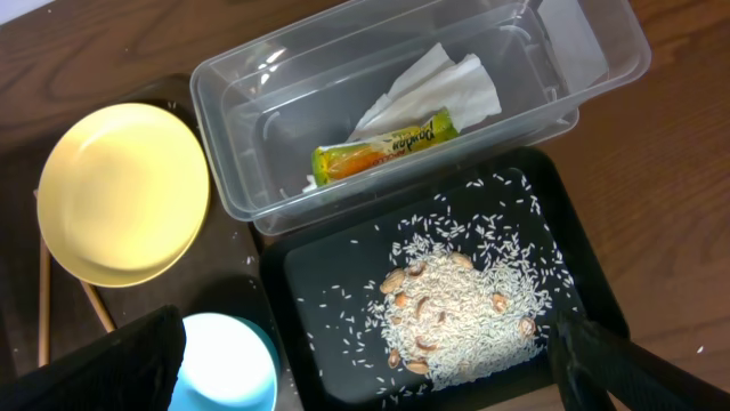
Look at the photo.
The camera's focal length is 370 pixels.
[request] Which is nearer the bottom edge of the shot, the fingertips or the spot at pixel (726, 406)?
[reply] The spot at pixel (726, 406).
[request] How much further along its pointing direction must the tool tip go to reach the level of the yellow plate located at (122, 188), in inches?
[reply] 11.2 in.
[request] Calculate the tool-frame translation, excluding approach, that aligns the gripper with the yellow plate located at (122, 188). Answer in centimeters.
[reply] Left by 25.3 cm, then down by 7.5 cm.
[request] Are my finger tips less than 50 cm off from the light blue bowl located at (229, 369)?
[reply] Yes.
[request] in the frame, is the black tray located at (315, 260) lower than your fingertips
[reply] No.
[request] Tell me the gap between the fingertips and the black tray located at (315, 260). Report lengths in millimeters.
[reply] 265 mm.
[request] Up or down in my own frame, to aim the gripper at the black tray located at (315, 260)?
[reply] Down.
